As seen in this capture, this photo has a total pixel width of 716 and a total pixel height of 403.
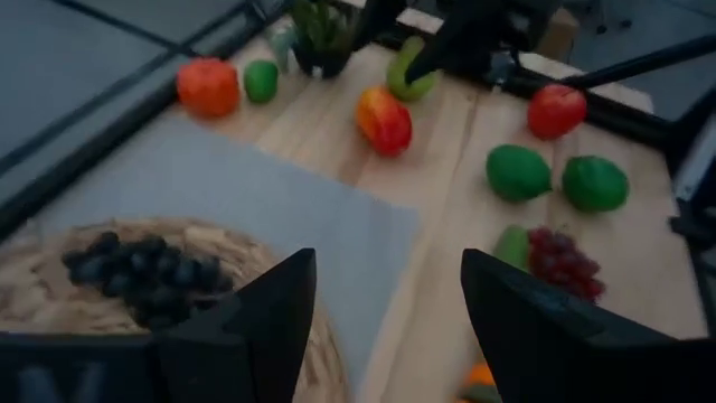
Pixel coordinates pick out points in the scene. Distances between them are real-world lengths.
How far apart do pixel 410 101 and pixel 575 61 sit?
2.79 m

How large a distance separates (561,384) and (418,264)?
13.66 inches

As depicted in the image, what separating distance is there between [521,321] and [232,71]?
49.0 cm

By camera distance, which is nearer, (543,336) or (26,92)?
(543,336)

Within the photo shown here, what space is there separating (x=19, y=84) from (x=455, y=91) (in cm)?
203.3

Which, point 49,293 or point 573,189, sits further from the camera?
point 573,189

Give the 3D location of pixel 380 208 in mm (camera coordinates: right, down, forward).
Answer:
(25, 5, 444)

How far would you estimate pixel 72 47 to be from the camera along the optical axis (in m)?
1.86

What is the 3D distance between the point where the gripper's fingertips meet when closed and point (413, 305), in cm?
28.4

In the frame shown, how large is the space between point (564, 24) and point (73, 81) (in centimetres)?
272.8

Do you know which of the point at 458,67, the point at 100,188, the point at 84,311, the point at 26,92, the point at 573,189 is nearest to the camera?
the point at 84,311

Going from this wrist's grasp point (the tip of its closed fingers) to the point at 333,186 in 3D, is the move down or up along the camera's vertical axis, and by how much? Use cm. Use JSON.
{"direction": "up", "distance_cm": 4.2}

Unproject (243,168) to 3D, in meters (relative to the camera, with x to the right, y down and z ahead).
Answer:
(-0.144, -0.044, 0.444)

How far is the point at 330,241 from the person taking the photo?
15.92 inches

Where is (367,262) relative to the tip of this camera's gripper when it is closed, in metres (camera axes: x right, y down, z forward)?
(-0.002, 0.044, 0.287)

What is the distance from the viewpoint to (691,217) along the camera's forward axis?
20.85 inches

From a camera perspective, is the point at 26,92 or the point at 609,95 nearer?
the point at 609,95

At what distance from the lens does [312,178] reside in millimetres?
455

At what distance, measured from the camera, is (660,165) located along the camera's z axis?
0.60 m

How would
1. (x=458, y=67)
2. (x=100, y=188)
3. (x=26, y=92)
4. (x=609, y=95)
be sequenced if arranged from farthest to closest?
(x=26, y=92), (x=609, y=95), (x=458, y=67), (x=100, y=188)

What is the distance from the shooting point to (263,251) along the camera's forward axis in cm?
37.2

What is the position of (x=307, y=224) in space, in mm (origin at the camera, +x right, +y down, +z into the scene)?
(-61, 22, 412)

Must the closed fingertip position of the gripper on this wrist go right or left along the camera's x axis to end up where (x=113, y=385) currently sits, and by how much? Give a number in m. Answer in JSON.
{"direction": "left", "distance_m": 0.034}

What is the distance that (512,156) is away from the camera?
18.05 inches

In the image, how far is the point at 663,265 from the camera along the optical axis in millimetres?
471

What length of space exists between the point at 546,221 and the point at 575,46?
120.72 inches

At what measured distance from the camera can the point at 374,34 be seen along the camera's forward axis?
32.4 cm
